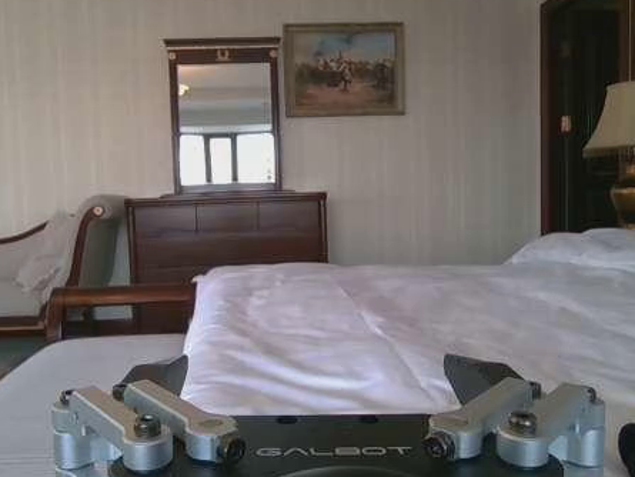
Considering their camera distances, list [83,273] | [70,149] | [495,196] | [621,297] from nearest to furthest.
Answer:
[621,297] → [83,273] → [70,149] → [495,196]

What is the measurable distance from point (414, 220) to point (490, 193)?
0.561 meters

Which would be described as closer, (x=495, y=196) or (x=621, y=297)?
(x=621, y=297)

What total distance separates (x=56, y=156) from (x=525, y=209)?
3.178 m

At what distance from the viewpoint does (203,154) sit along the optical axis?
363.4 centimetres

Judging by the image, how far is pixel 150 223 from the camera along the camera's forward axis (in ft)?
10.456

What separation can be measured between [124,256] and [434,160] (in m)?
2.139

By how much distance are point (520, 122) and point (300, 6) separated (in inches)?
66.37

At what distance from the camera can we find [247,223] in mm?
3257

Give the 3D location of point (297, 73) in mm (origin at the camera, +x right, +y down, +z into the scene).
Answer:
(-133, -1086, 3705)

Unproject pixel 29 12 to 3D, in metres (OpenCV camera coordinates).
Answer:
(-1.840, -1.447, 3.477)

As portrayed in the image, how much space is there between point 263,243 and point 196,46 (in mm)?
1354

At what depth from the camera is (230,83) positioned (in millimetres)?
3622

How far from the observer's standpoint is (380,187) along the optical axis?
12.587 feet

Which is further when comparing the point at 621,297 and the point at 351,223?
the point at 351,223

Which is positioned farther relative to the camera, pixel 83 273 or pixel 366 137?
pixel 366 137

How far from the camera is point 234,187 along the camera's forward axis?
3671 mm

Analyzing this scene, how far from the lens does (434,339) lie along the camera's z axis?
2.777 ft

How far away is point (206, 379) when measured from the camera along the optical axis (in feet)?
2.310

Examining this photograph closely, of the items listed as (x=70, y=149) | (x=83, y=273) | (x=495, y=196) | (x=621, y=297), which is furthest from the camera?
(x=495, y=196)

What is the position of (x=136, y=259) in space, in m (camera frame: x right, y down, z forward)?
(-1.042, 0.119, 3.188)

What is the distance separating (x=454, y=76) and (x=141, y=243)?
2.334 metres

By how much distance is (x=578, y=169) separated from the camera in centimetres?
381.1
